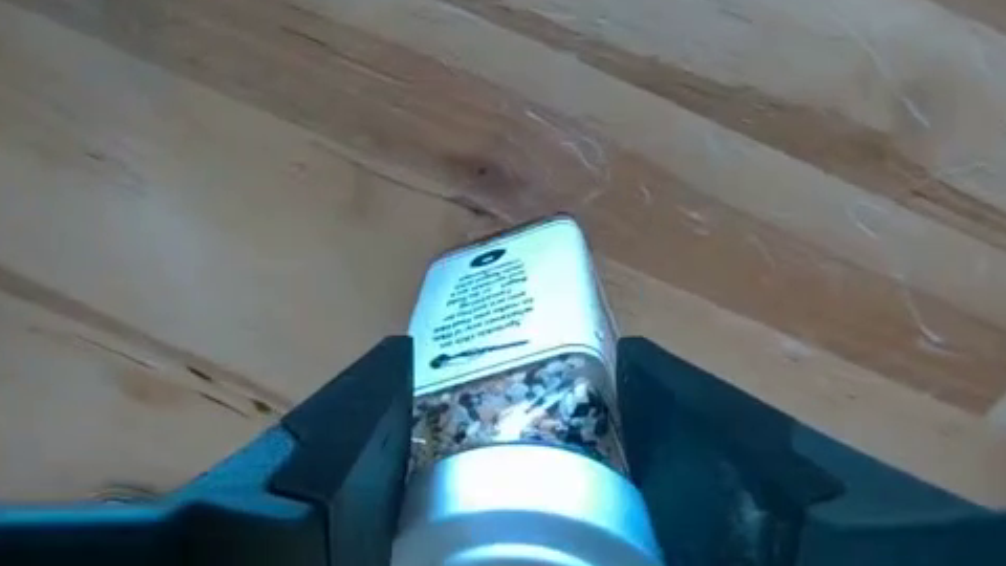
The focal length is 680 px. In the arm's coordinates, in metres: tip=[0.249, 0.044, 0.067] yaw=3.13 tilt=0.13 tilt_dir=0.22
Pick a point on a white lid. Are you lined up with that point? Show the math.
White lid: at (531, 535)
Where the gripper would land: (521, 363)
Gap right in the picture ~ 0.003 m
Gap up in the picture ~ -0.011 m
Picture right, in the arm's axes = (cos(yaw), sin(yaw)) = (cos(3.13), sin(3.13)) = (-1.000, 0.012)
Picture up, in the arm's axes = (-sin(yaw), cos(yaw)) = (-0.012, -1.000)
Move = gap right * picture right + gap up * picture up = 0.003 * (-1.000, 0.012) + (-0.011) * (-0.012, -1.000) = (-0.003, 0.011) m
New position = tip + move = (0.249, 0.044) + (-0.003, 0.011) = (0.246, 0.055) m
Length of the move = sqrt((-0.003)**2 + 0.011**2) = 0.011 m
Lined up (within 0.02 m)? 0.011 < 0.02, so yes
